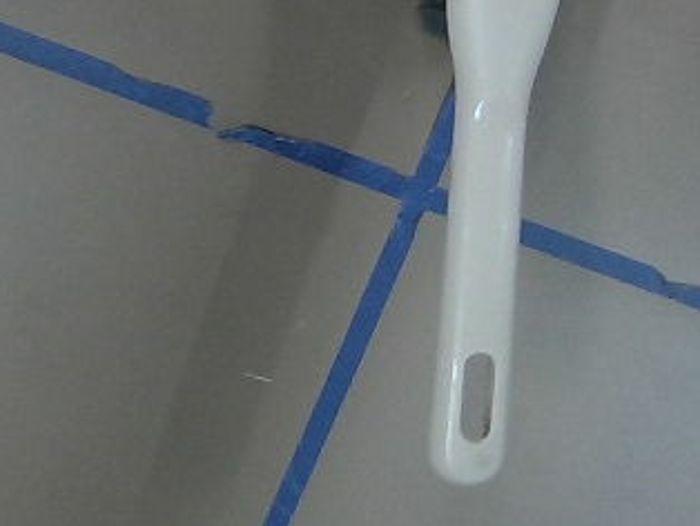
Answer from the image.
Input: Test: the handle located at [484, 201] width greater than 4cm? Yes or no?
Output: no
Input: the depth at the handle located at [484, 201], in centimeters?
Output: 33.1
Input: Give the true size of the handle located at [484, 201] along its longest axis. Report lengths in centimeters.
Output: 12.3
